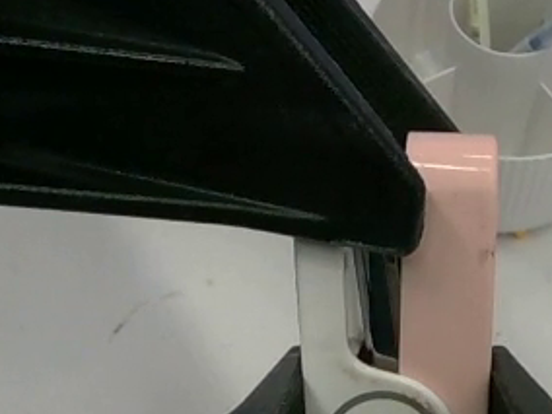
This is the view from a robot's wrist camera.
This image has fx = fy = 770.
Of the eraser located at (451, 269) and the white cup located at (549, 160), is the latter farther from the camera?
yep
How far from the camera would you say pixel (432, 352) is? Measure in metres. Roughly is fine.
0.13 metres
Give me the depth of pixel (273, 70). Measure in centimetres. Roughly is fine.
11 centimetres
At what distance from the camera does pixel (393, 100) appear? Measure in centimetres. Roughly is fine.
15 centimetres
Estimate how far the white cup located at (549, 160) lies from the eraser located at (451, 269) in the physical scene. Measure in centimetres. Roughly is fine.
25 centimetres
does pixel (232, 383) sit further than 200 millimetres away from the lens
yep
